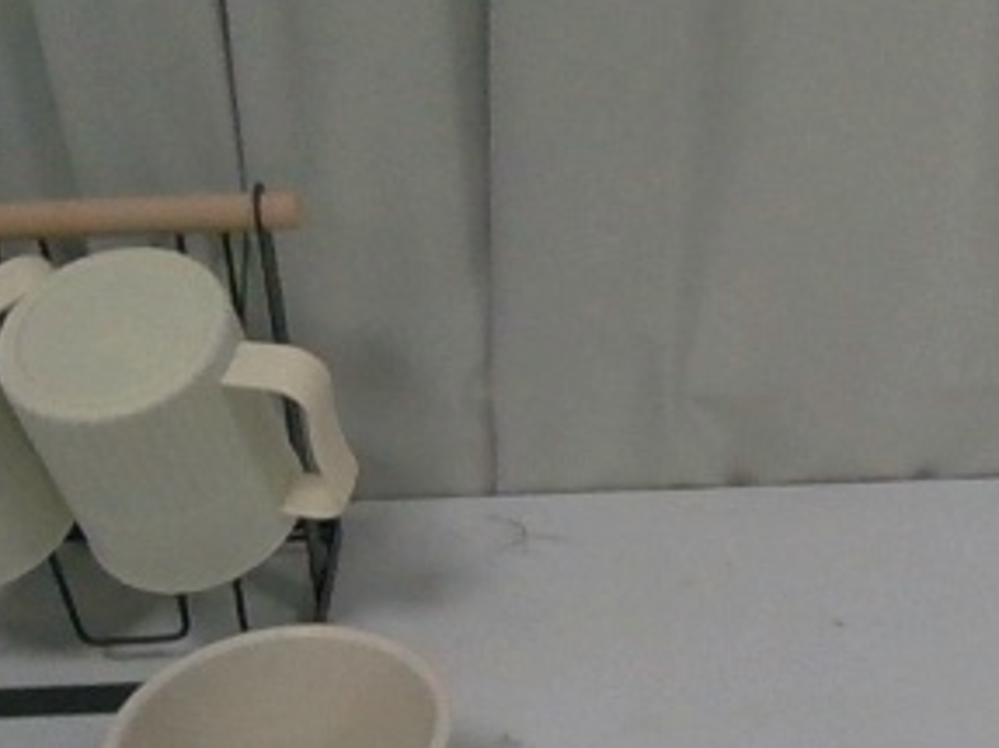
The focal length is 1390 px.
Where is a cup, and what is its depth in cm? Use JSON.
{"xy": [290, 746], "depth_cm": 43.9}
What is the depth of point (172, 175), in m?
0.54
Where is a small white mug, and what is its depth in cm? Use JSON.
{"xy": [140, 394], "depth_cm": 42.6}
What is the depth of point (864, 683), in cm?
53.5
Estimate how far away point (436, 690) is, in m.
0.39
